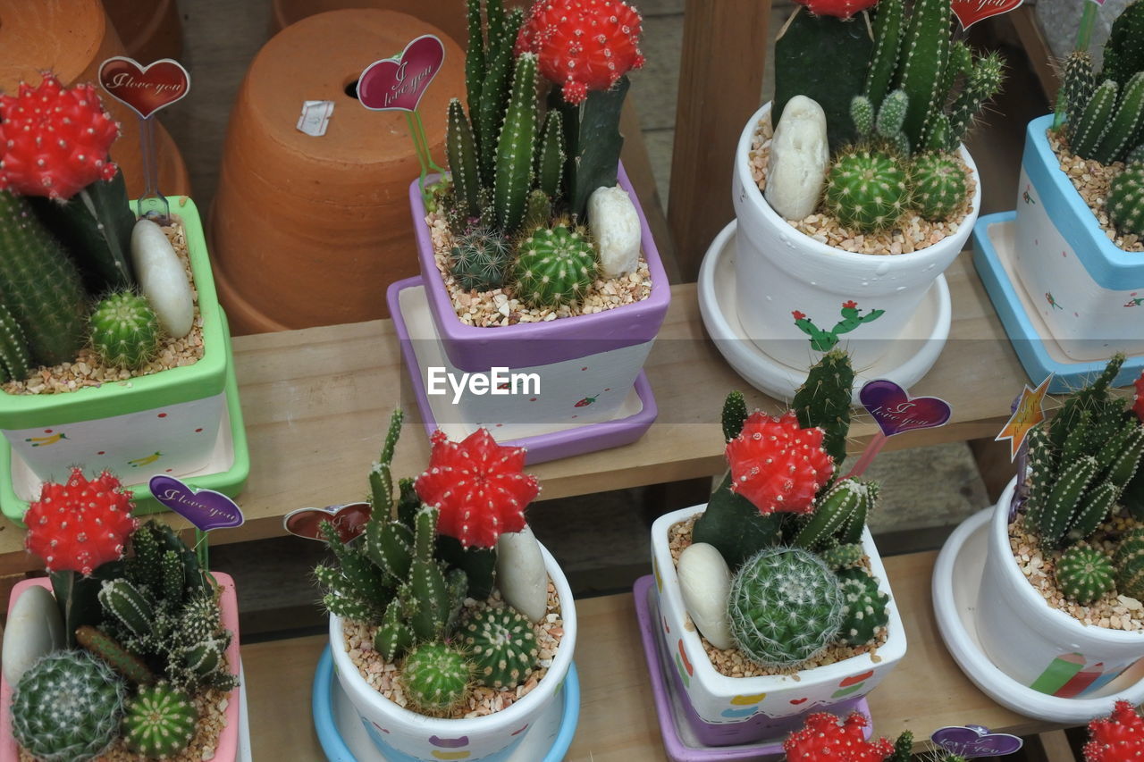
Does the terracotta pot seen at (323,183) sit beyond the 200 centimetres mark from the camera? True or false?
false
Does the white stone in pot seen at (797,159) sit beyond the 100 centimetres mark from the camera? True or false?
false
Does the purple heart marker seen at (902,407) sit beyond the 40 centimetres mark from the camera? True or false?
true
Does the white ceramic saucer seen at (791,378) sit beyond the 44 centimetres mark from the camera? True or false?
true
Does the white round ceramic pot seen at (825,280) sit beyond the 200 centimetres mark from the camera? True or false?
false
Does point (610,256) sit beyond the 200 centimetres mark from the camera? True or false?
false
